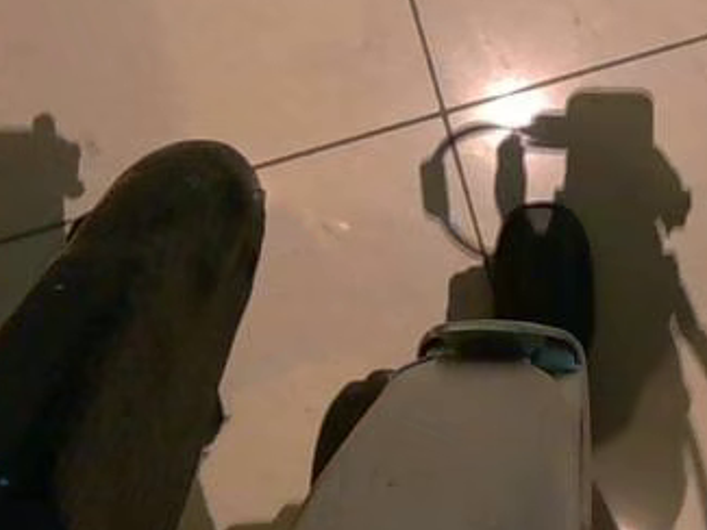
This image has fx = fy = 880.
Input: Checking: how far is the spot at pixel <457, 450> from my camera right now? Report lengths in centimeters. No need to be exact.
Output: 22 cm
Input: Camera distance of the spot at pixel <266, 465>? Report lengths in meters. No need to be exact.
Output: 0.69 m
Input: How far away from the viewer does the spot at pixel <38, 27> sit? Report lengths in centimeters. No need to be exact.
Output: 66 cm
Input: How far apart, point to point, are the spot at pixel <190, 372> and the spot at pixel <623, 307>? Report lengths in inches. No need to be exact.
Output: 22 in
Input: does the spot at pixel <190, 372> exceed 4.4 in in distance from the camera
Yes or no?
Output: no
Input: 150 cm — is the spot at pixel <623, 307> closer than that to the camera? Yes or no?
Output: yes
